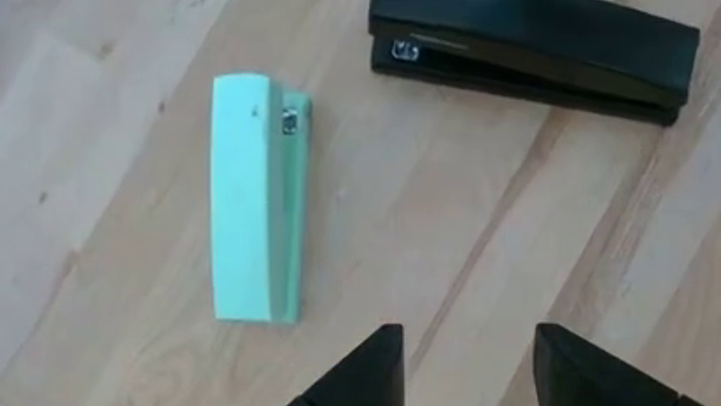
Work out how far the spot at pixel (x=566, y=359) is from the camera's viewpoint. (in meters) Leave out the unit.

0.084

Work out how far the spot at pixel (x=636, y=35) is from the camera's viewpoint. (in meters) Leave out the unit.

0.238

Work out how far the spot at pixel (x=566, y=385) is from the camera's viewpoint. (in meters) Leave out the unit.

0.083

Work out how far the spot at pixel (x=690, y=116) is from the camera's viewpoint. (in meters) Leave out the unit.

0.267

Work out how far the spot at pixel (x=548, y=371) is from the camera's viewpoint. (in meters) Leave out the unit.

0.091

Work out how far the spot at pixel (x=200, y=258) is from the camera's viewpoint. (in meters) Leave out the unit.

0.310

